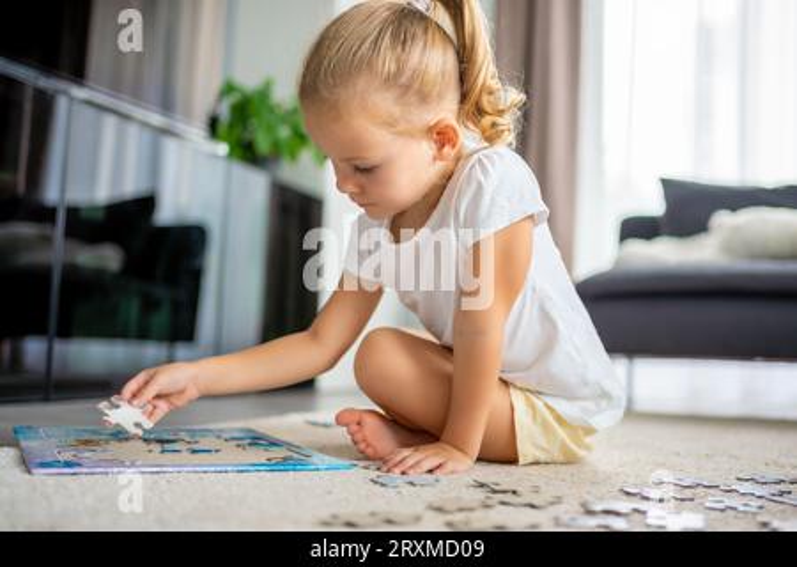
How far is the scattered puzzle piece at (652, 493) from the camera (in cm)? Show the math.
Edges: (624, 495), (691, 495)
Actual size ≈ 7.9 cm
Size in the image = 691 - 624 = 67 px
Focal length ≈ 900 px
Distance = focal length × actual size / size in the image = 900 × 7.9 / 67 = 106.1 cm
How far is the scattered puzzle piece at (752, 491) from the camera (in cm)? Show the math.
Edges: (720, 486), (793, 494)
Actual size ≈ 9.1 cm
Size in the image = √((793 - 720)² + (494 - 486)²) = 73 px
Distance = focal length × actual size / size in the image = 900 × 9.1 / 73 = 112.2 cm
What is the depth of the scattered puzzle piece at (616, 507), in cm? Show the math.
Edges: (583, 507), (650, 507)
Actual size ≈ 7.0 cm
Size in the image = 650 - 583 = 67 px
Distance = focal length × actual size / size in the image = 900 × 7.0 / 67 = 94.0 cm
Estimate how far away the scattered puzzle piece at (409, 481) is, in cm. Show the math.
Edges: (369, 479), (439, 481)
Actual size ≈ 8.5 cm
Size in the image = √((439 - 369)² + (481 - 479)²) = 70 px
Distance = focal length × actual size / size in the image = 900 × 8.5 / 70 = 109.3 cm
